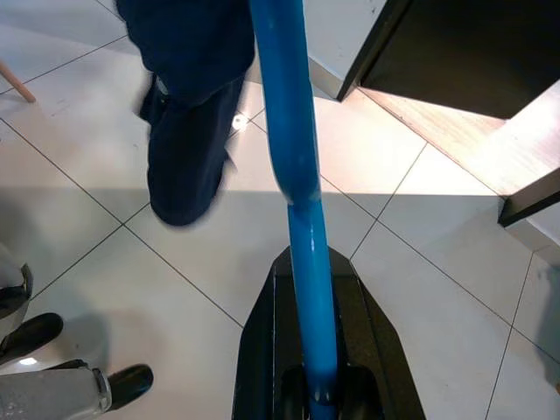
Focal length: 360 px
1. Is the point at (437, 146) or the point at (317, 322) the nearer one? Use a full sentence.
When the point at (437, 146) and the point at (317, 322) are compared by distance to the camera, the closer is the point at (317, 322).
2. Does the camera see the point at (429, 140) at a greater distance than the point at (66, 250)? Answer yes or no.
Yes.
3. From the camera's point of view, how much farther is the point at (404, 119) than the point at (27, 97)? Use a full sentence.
The point at (404, 119) sits deeper in the scene than the point at (27, 97), by 12.0 inches.
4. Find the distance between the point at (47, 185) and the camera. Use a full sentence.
From where the picture was taken, the point at (47, 185) is about 36.9 inches away.
